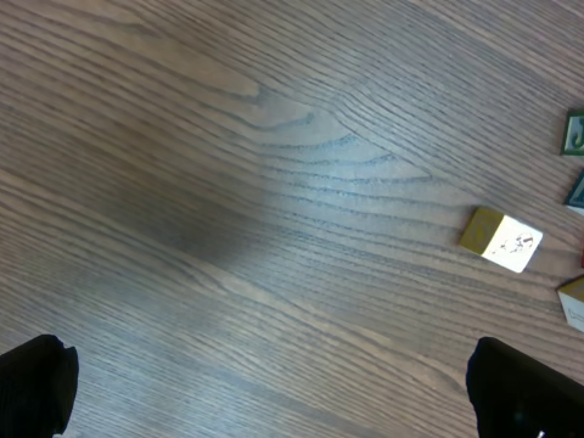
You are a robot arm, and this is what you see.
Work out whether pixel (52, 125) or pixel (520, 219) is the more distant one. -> pixel (520, 219)
